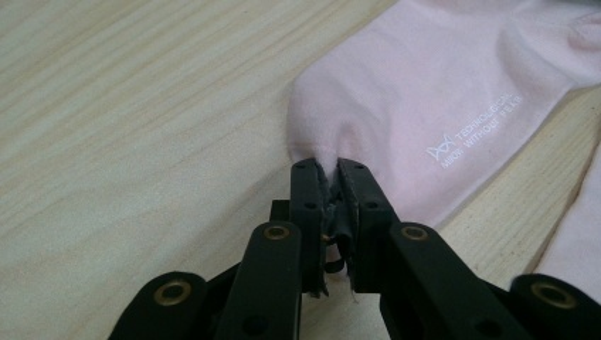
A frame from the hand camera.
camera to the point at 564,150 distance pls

approximately 5.0 inches

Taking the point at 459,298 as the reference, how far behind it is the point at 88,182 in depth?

approximately 2.3 inches

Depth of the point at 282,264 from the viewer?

approximately 2.4 inches

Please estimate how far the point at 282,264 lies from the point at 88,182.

approximately 3.6 inches

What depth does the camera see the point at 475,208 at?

approximately 4.6 inches

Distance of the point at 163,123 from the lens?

approximately 4.7 inches

